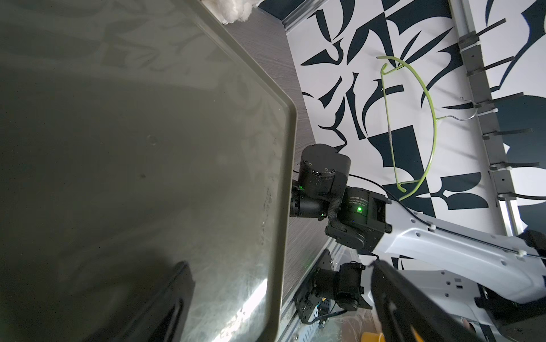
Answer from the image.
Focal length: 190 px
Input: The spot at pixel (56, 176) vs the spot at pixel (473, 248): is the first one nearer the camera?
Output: yes
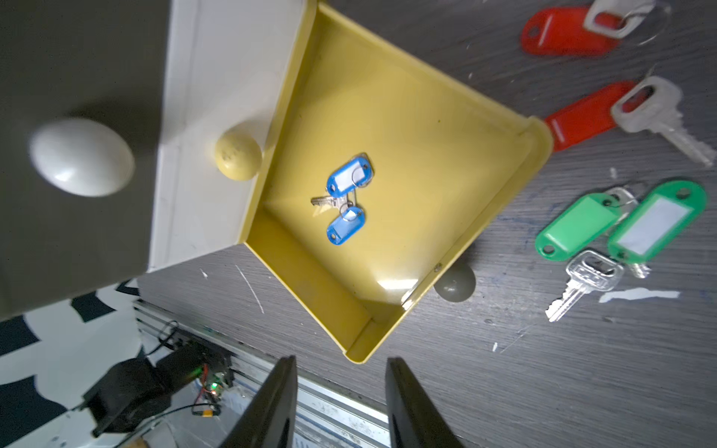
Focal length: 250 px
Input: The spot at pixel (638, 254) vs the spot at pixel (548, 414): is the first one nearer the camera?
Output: yes
